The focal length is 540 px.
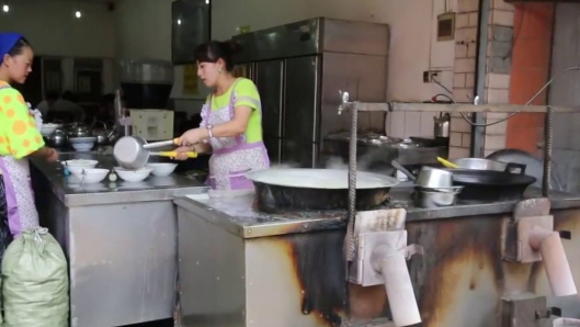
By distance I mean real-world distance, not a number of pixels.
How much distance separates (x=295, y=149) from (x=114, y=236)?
7.42ft

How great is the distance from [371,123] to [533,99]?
1182mm

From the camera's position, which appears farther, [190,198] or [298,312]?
[190,198]

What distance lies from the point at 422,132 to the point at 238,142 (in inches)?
62.8

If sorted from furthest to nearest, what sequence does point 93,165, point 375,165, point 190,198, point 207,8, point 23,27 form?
point 23,27 → point 207,8 → point 375,165 → point 93,165 → point 190,198

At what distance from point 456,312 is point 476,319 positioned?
127 mm

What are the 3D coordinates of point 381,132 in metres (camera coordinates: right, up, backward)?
(0.73, 0.25, -4.39)

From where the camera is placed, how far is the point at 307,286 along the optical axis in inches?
78.9

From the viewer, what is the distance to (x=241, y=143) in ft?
10.3

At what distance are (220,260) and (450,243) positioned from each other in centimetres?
95

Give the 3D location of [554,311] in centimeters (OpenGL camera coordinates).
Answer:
(122, -68, -254)

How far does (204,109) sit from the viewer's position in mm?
3250

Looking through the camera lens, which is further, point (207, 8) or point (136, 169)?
point (207, 8)

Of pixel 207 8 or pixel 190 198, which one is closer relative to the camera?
pixel 190 198

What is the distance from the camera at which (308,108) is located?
4.38m

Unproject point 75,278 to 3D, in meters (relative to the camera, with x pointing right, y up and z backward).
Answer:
(-1.01, -0.54, -2.52)

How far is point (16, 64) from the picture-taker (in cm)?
272

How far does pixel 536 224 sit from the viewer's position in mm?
2374

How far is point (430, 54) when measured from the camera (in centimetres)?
398

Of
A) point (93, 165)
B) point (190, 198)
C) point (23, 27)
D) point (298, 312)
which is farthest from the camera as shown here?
point (23, 27)

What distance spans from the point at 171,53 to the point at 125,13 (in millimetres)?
3032

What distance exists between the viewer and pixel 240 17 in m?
6.72

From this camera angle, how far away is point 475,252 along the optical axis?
7.69ft
